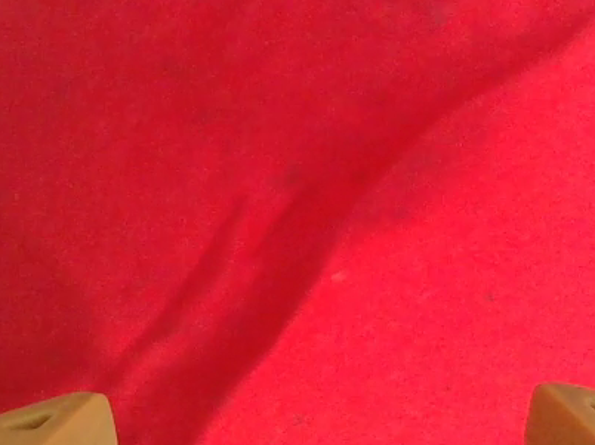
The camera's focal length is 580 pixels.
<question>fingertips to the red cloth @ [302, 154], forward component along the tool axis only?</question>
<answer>Approximately 3.5 cm</answer>
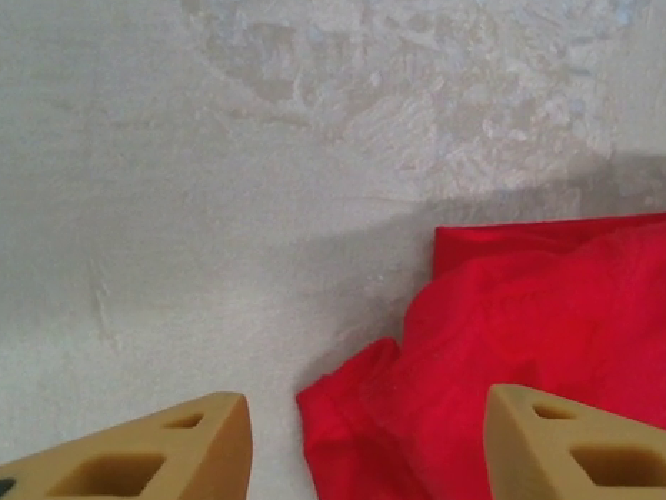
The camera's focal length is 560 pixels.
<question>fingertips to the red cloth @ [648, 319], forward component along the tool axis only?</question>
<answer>Approximately 6.3 cm</answer>
